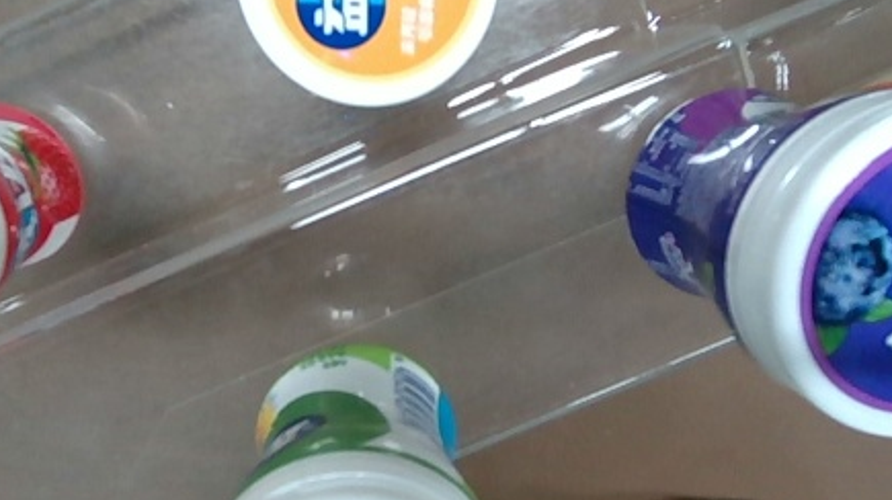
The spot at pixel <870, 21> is 14.7 centimetres above the table.
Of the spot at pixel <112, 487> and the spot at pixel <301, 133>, the spot at pixel <112, 487> is higher.
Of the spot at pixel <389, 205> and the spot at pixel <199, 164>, the spot at pixel <199, 164> is lower.
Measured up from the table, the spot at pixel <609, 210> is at 14.7 centimetres.
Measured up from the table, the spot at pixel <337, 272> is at 14.6 centimetres.
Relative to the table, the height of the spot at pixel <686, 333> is 14.6 centimetres.
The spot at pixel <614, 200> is 14.7 centimetres above the table.
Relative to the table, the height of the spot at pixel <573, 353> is 14.5 centimetres.
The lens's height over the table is 34.4 centimetres.
